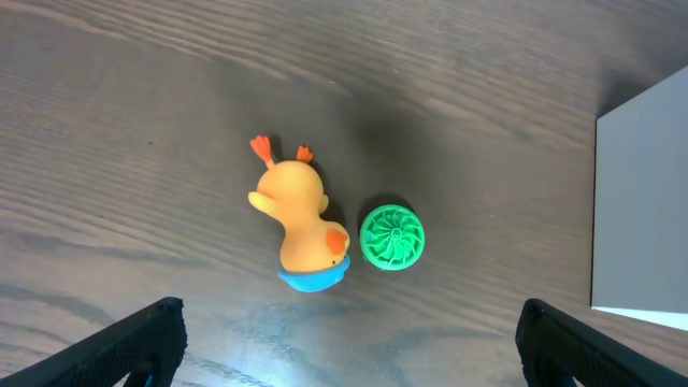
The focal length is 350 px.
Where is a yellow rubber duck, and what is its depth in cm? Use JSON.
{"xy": [302, 228], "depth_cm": 25.1}
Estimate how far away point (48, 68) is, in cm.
31.4
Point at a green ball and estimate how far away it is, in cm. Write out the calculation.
Location: (392, 237)
Opposite edges: (359, 237), (425, 237)
Size in the image = 425 - 359 = 66 px
True size ~ 5.2 cm
Depth = focal length * true size / size in the image = 350 * 5.2 / 66 = 27.6 cm
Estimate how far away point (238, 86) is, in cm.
32.5
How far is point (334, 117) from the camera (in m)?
0.33
